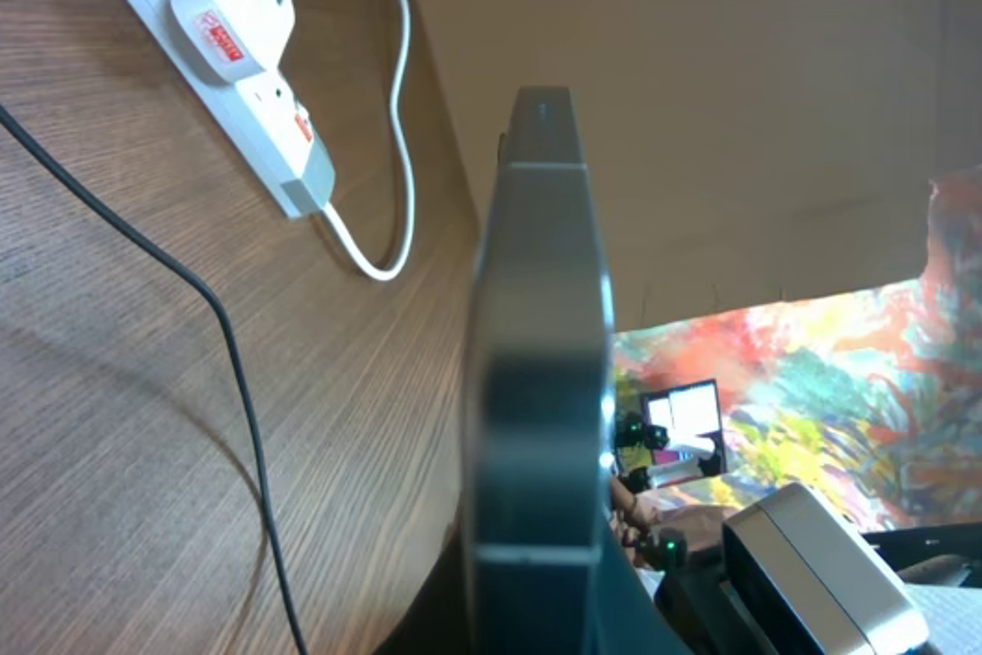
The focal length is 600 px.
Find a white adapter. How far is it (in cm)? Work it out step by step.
Position in the image: (236, 21)
Endpoints: (188, 34), (290, 34)
Apparent span = 290 - 188 = 102 px
True span ≈ 4.9 cm
Depth = focal length * true span / apparent span = 600 * 4.9 / 102 = 28.8 cm
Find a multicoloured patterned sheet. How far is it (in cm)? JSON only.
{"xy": [895, 386], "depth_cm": 254.0}
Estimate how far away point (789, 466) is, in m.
2.649
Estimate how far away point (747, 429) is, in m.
2.609
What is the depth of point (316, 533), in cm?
36.8
